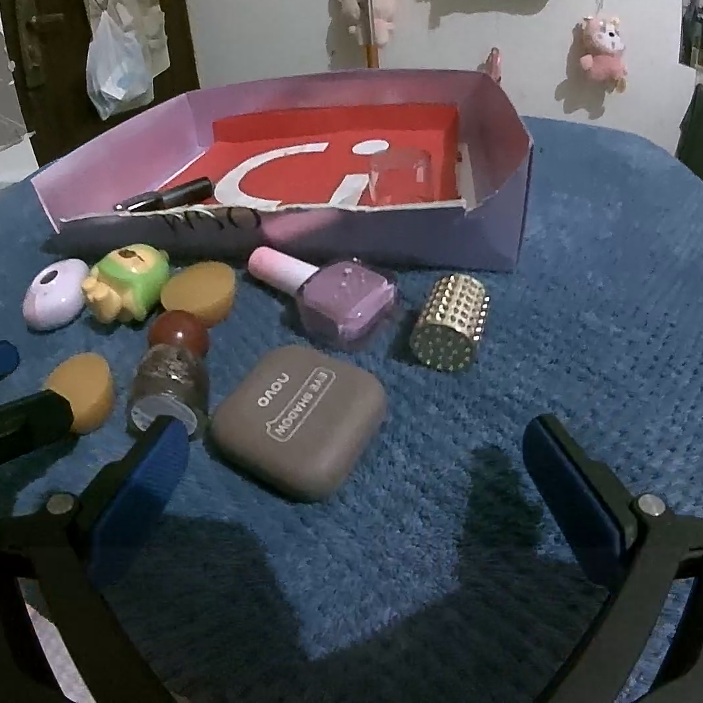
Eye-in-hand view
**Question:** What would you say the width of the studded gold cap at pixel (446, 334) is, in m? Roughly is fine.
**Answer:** 0.02 meters.

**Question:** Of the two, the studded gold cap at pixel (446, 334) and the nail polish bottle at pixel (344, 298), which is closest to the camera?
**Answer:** The studded gold cap.

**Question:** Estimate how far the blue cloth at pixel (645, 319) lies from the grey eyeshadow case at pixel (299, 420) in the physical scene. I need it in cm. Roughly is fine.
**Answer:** 16 centimeters.

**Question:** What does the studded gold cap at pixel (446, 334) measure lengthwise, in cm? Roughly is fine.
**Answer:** 4 centimeters.

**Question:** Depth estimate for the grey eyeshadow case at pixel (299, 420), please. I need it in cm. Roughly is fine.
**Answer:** 12 centimeters.

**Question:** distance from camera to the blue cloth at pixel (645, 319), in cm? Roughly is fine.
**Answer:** 16 centimeters.

